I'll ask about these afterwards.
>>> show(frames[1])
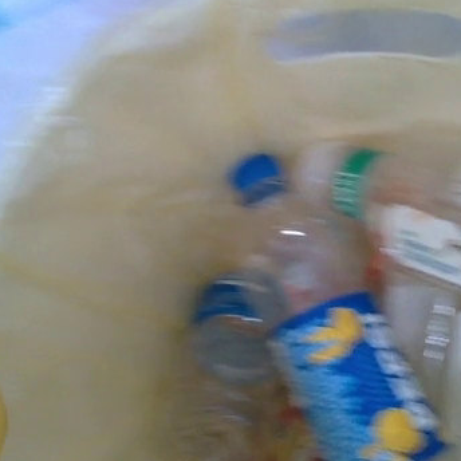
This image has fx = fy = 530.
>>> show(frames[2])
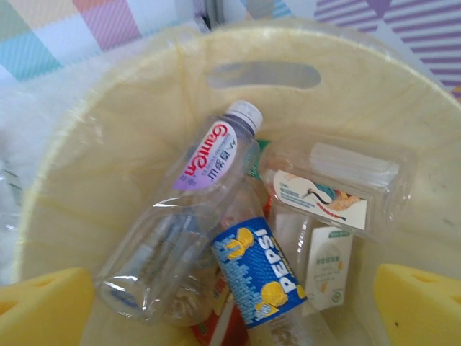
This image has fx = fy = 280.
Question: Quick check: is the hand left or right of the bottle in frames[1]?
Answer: left

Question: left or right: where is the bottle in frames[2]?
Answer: left

